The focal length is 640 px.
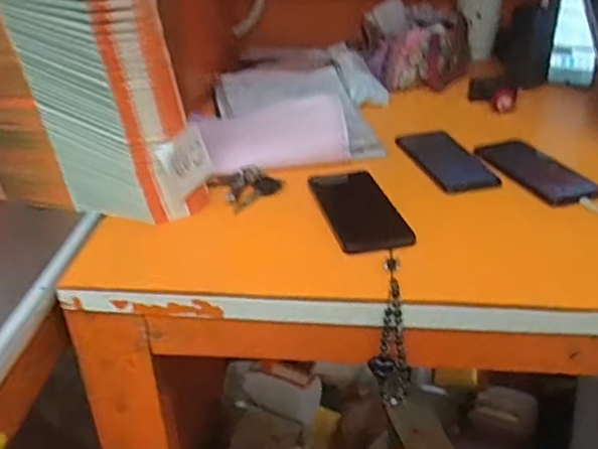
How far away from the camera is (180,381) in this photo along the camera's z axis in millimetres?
1198

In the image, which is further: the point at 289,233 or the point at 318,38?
the point at 318,38

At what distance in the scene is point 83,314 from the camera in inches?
23.90

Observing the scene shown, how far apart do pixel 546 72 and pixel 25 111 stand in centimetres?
81.7

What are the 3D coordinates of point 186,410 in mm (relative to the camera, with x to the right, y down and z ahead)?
(-211, 350, 1197)

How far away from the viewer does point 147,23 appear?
2.022 ft

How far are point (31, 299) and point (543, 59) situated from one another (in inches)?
34.36

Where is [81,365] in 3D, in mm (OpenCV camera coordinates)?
(-220, 143, 642)

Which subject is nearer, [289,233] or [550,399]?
[289,233]

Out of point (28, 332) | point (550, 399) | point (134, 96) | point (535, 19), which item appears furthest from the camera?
point (550, 399)

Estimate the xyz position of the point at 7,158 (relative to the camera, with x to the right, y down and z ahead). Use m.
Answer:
(-0.331, -0.075, 0.721)

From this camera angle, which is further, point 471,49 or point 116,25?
point 471,49

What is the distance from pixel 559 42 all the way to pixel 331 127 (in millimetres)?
477

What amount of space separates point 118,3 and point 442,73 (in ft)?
2.02

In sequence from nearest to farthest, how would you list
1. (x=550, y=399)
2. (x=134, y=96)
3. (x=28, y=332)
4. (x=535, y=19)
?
1. (x=28, y=332)
2. (x=134, y=96)
3. (x=535, y=19)
4. (x=550, y=399)

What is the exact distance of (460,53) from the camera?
1.09 m

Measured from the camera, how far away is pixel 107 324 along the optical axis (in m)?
0.61

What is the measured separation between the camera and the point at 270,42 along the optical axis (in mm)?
1232

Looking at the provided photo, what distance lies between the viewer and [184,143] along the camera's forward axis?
2.236 ft

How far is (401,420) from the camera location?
1.13 metres

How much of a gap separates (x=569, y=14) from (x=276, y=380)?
2.665 feet

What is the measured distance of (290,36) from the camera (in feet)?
4.02

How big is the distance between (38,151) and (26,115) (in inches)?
1.64
